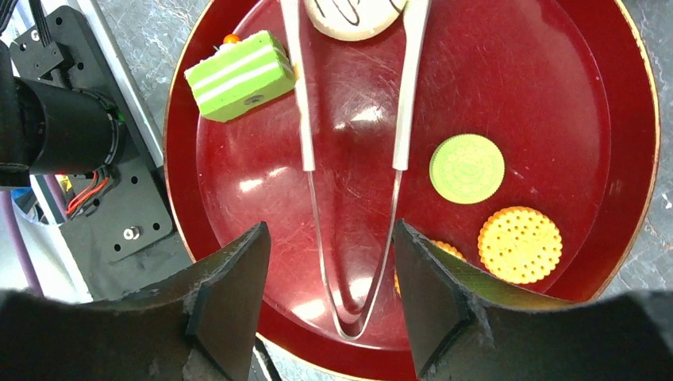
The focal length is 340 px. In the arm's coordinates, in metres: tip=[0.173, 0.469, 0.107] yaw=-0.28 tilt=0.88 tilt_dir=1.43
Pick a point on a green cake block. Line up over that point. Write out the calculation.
Green cake block: at (244, 77)
Where the gripper would land: (354, 212)
Gap right in the picture ~ -0.068 m
Gap up in the picture ~ 0.089 m
Picture right, in the arm's axes = (cos(yaw), sin(yaw)) = (cos(-0.28), sin(-0.28)) = (0.961, -0.276)
Picture up, in the arm's axes = (-sin(yaw), cos(yaw)) = (0.276, 0.961)
Move = gap right * picture right + gap up * picture up = -0.068 * (0.961, -0.276) + 0.089 * (0.276, 0.961) = (-0.041, 0.104) m
Target = tip + move = (0.173, 0.469) + (-0.041, 0.104) = (0.132, 0.573) m
Distance to move = sqrt((-0.041)**2 + 0.104**2) = 0.112 m
Lined up before the move (within 0.02 m)? 0.112 >= 0.02, so no
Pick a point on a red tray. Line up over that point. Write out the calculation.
Red tray: at (536, 75)
Where the gripper would land: (354, 212)
Gap right in the picture ~ 0.115 m
Gap up in the picture ~ 0.087 m
Picture right, in the arm's axes = (cos(yaw), sin(yaw)) = (cos(-0.28), sin(-0.28)) = (0.961, -0.276)
Picture up, in the arm's axes = (-sin(yaw), cos(yaw)) = (0.276, 0.961)
Move = gap right * picture right + gap up * picture up = 0.115 * (0.961, -0.276) + 0.087 * (0.276, 0.961) = (0.135, 0.052) m
Target = tip + move = (0.173, 0.469) + (0.135, 0.052) = (0.308, 0.521) m
Distance to move = sqrt(0.135**2 + 0.052**2) = 0.145 m
Lined up before the move (within 0.02 m)? 0.145 >= 0.02, so no
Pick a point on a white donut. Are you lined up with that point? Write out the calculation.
White donut: at (351, 20)
Where the gripper would land: (354, 212)
Gap right in the picture ~ 0.002 m
Gap up in the picture ~ 0.121 m
Picture right, in the arm's axes = (cos(yaw), sin(yaw)) = (cos(-0.28), sin(-0.28)) = (0.961, -0.276)
Picture up, in the arm's axes = (-sin(yaw), cos(yaw)) = (0.276, 0.961)
Move = gap right * picture right + gap up * picture up = 0.002 * (0.961, -0.276) + 0.121 * (0.276, 0.961) = (0.035, 0.116) m
Target = tip + move = (0.173, 0.469) + (0.035, 0.116) = (0.208, 0.585) m
Distance to move = sqrt(0.035**2 + 0.116**2) = 0.121 m
Lined up (within 0.02 m)? 0.121 >= 0.02, so no
